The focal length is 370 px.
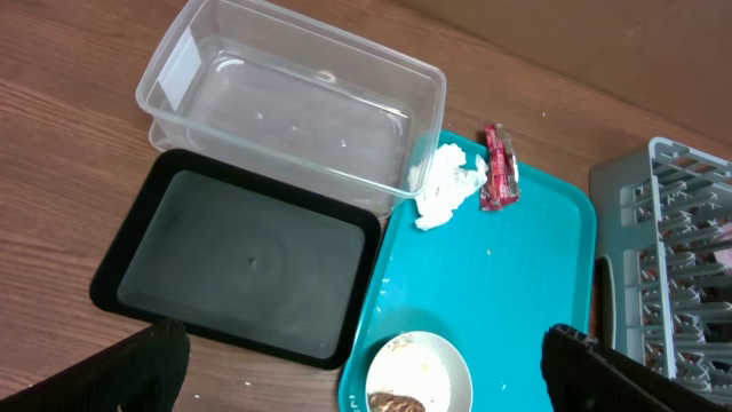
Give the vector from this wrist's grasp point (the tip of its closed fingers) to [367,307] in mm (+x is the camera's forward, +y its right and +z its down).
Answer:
(346, 1, 85)

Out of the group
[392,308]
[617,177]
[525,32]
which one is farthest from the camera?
[525,32]

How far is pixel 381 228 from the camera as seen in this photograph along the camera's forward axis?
48.4 centimetres

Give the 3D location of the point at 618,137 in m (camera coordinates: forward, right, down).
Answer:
(0.649, 0.442, -0.122)

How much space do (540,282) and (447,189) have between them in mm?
187

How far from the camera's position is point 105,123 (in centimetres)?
44.4

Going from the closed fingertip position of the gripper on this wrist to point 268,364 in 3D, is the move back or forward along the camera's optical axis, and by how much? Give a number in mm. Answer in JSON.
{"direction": "forward", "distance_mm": 311}

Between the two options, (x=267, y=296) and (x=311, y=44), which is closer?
(x=267, y=296)

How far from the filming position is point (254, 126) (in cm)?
48.8

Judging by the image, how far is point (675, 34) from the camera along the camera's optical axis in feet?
1.792

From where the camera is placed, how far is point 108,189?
42.2 centimetres

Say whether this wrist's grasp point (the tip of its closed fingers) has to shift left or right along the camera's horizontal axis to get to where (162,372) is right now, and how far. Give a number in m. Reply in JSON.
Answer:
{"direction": "left", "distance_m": 0.046}

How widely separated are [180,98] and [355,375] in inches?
15.13

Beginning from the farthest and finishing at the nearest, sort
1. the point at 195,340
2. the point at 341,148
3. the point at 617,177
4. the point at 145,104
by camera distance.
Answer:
the point at 617,177 → the point at 341,148 → the point at 195,340 → the point at 145,104

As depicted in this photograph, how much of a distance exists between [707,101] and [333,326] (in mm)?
731

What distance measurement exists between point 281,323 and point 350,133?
26.4 cm

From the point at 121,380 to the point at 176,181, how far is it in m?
0.418

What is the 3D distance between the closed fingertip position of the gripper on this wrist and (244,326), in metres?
0.357

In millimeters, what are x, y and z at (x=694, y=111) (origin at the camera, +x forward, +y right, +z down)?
(660, 588, -172)

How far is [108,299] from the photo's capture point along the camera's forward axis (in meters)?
0.382

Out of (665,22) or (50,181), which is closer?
(50,181)

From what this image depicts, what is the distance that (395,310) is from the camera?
457 mm

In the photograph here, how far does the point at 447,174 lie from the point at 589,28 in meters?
0.340

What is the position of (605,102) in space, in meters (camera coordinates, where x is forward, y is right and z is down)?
(0.670, 0.434, -0.191)

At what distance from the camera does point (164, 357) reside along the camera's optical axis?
0.084m

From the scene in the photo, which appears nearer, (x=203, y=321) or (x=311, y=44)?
(x=203, y=321)

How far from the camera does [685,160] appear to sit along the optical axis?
1.790ft
